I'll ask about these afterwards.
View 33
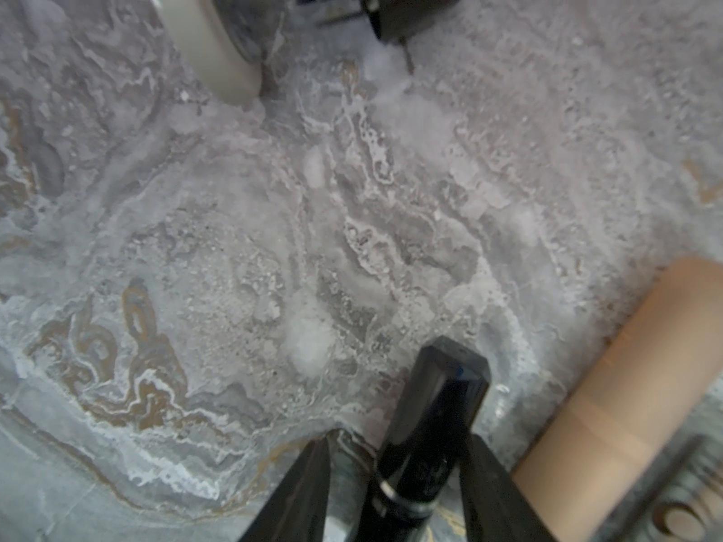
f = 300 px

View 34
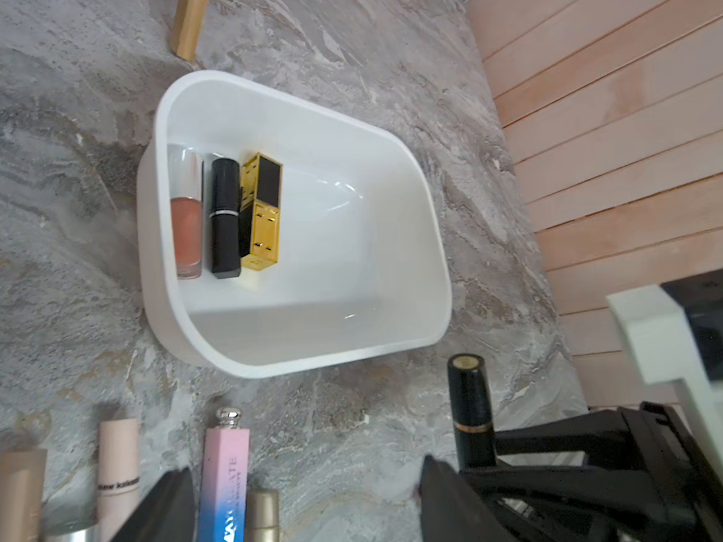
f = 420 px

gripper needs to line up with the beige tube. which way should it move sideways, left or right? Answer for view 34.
left

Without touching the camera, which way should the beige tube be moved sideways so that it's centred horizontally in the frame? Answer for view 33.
left

